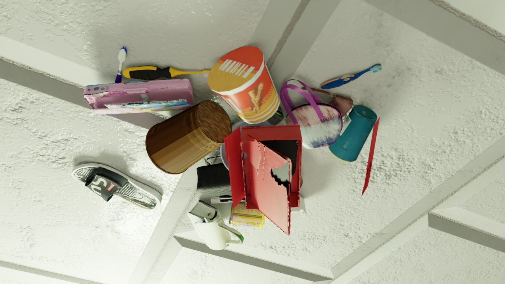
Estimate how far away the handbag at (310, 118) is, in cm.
81.6
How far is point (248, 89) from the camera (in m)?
0.696
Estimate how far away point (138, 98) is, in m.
0.770
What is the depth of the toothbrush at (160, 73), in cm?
78.5
